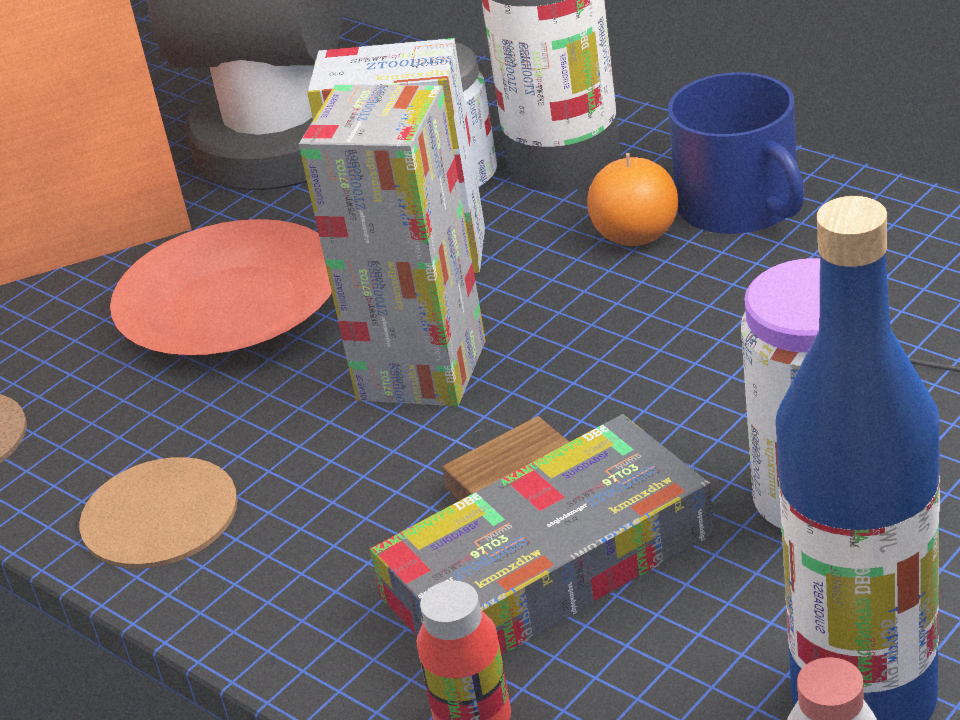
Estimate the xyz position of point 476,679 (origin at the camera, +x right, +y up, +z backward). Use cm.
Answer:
(-0.2, -16.6, -100.5)

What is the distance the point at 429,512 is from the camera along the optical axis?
3.891 feet

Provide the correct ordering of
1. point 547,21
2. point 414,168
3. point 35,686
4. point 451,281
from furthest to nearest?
1. point 35,686
2. point 547,21
3. point 451,281
4. point 414,168

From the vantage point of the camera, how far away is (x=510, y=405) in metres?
1.259

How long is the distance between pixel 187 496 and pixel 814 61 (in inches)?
86.53

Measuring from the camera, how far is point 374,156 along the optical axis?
3.798ft

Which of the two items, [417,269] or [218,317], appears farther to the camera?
[218,317]

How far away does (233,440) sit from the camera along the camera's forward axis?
1270 millimetres

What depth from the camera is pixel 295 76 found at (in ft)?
4.918

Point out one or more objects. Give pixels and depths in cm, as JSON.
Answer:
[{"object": "box", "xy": [553, 533], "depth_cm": 109.5}, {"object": "bottle", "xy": [861, 482], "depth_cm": 88.7}]

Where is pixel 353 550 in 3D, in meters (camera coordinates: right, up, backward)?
(-0.076, -0.115, -1.168)

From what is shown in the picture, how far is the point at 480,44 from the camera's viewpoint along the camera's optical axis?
3.419m

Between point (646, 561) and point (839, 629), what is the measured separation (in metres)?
0.183

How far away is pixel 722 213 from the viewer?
54.02 inches

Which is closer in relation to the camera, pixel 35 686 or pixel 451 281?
pixel 451 281

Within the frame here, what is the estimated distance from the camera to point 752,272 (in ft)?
4.396

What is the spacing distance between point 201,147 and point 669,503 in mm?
585

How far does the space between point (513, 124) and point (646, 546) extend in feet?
1.443
